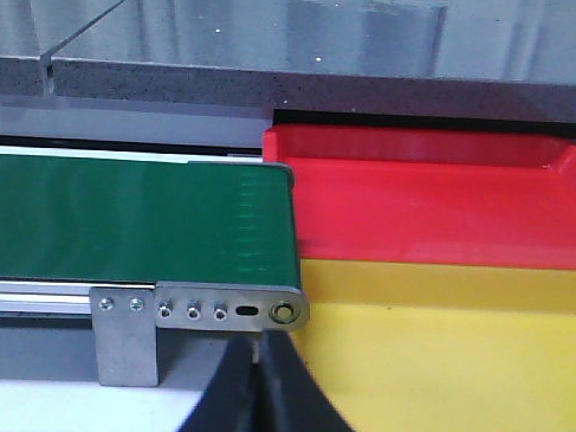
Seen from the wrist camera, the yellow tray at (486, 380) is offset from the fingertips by thirteen centimetres to the right.
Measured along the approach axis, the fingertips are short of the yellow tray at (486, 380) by nineteen centimetres.
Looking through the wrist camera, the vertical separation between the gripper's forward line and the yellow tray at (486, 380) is fourteen centimetres down.
